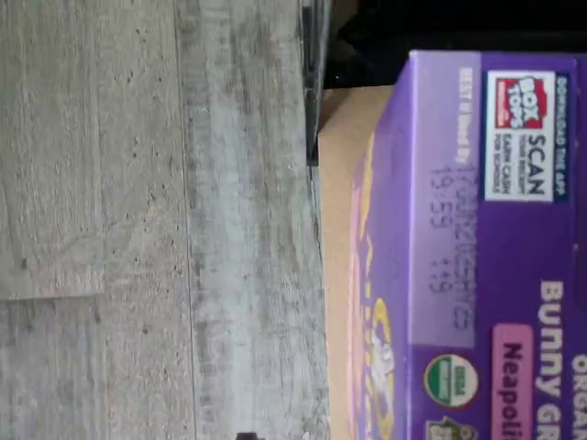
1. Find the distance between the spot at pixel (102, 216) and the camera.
Somewhere near 37.8 cm.
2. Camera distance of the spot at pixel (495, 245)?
10.5 cm, roughly.
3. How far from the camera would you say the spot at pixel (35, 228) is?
Approximately 37.7 cm.
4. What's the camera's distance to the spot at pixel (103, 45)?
I'd estimate 38.3 cm.
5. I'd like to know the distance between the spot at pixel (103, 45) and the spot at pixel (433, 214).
Best guess: 34.3 cm.
